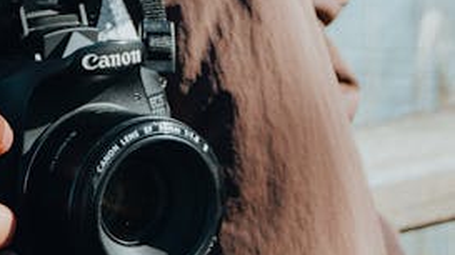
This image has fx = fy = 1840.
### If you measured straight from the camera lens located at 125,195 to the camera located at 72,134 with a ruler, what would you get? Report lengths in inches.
1.6

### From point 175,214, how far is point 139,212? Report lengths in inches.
0.7

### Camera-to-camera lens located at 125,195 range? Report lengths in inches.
27.9

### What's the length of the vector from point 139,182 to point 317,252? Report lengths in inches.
3.7

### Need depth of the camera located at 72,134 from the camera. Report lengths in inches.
26.9

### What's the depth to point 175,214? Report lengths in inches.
27.4

